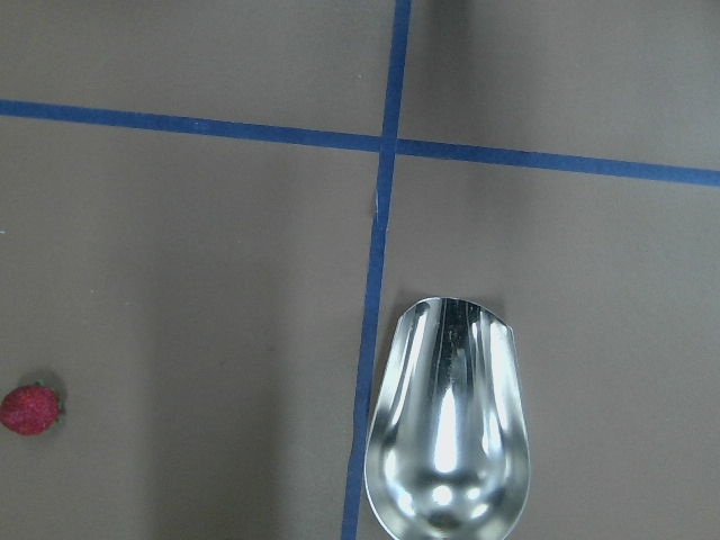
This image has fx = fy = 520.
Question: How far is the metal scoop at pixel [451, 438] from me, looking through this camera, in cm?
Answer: 32.2 cm

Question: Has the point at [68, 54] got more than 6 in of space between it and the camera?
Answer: yes

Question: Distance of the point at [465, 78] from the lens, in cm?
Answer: 33.2 cm

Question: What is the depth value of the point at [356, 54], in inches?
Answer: 13.0 in

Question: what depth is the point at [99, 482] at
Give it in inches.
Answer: 13.4 in

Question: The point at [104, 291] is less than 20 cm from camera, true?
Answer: no

